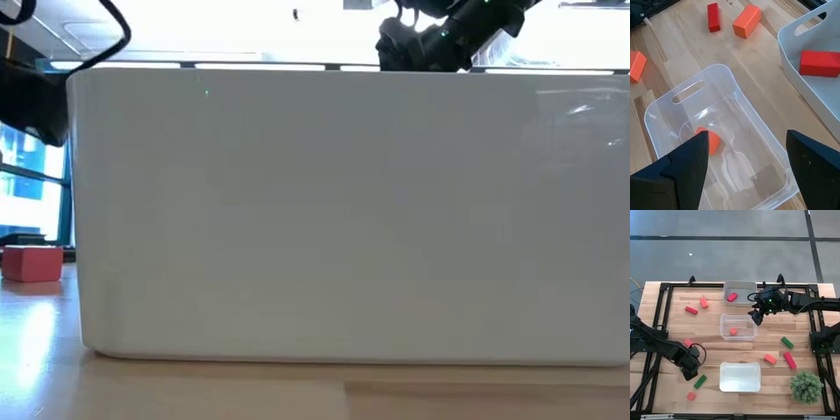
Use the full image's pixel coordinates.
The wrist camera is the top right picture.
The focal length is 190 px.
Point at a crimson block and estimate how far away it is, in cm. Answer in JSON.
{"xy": [821, 62], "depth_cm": 29.2}
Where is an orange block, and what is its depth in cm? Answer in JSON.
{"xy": [713, 141], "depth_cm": 29.0}
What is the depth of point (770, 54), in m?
0.360
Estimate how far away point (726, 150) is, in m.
0.300
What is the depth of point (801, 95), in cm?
31.1
